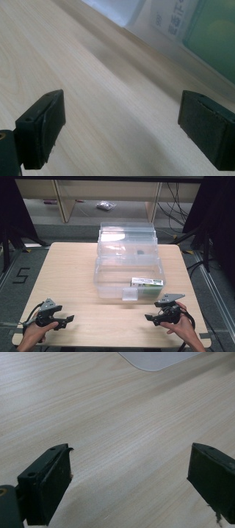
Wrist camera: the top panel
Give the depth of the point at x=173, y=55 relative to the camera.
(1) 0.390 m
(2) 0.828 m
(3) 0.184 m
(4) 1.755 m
3

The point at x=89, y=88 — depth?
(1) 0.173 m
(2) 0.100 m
1

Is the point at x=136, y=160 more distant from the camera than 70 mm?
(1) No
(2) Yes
2

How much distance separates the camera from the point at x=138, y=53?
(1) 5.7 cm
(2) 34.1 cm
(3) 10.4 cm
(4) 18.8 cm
4

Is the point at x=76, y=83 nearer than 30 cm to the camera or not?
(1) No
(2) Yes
2

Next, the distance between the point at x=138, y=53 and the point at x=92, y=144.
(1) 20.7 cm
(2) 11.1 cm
2

